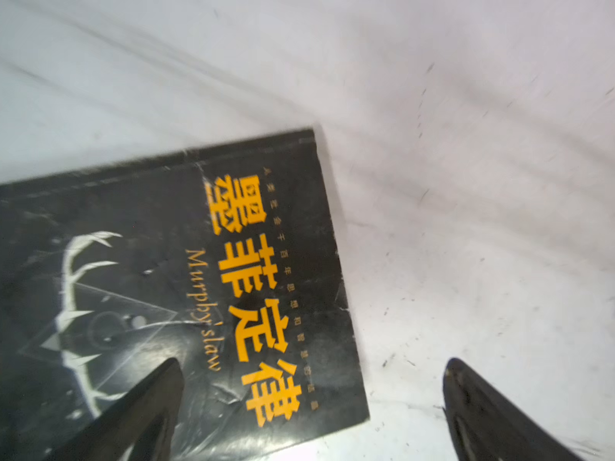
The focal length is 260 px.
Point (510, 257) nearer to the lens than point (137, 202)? no
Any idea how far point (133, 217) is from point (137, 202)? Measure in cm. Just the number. 0.7
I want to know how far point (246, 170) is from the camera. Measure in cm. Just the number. 12.8
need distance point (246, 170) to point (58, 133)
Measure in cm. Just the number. 9.7
